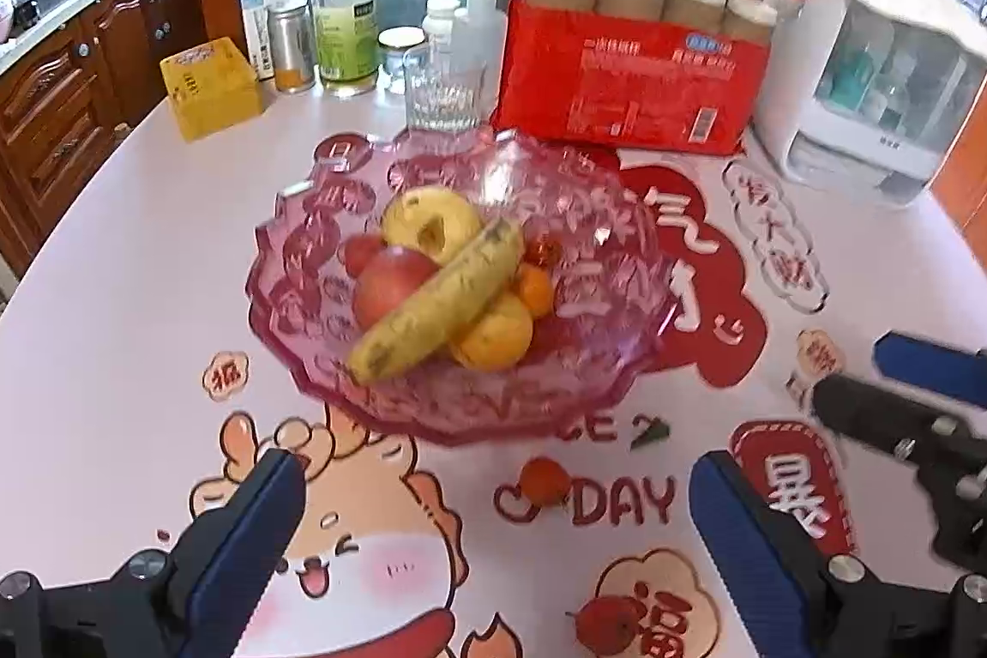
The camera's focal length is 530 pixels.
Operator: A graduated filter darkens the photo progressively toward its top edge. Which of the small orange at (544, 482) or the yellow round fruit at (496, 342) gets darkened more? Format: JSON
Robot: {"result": "the yellow round fruit"}
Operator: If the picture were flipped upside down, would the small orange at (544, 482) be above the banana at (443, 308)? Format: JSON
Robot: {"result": "yes"}
